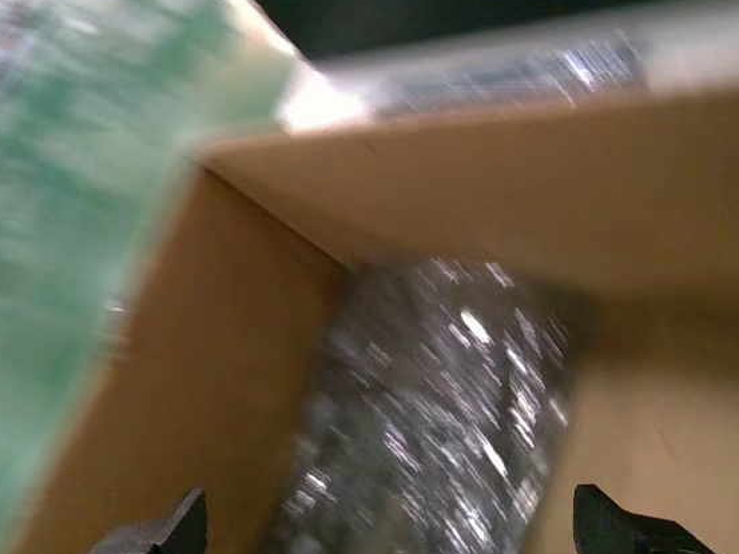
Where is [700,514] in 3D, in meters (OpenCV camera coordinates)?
(0.139, 0.100, 0.216)

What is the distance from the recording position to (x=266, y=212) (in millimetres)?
312

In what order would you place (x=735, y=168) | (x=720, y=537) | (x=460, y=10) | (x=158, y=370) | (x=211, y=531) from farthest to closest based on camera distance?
(x=460, y=10) → (x=211, y=531) → (x=158, y=370) → (x=720, y=537) → (x=735, y=168)

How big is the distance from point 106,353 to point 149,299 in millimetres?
31

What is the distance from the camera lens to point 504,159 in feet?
0.627

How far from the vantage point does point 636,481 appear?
234 millimetres

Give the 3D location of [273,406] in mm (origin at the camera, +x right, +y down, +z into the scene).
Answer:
(-60, 81, 327)

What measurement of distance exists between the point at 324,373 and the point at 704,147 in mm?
258

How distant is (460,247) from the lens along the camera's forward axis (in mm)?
282

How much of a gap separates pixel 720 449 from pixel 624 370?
0.051m

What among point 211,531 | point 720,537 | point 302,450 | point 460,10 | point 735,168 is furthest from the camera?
point 460,10

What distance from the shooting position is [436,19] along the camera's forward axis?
420 millimetres

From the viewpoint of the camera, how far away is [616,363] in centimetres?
26.0

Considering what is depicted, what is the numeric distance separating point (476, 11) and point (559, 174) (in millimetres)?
263

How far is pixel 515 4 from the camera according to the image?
0.375 m

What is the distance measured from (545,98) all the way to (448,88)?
10.32 inches

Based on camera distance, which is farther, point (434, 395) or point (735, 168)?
point (434, 395)

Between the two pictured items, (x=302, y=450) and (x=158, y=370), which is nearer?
(x=158, y=370)

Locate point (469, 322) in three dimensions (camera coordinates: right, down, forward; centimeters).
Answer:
(5.9, 2.7, 31.0)

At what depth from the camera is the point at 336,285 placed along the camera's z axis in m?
0.364

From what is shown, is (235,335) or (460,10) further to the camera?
(460,10)

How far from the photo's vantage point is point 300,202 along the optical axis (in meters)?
0.287

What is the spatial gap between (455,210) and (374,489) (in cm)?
16.8
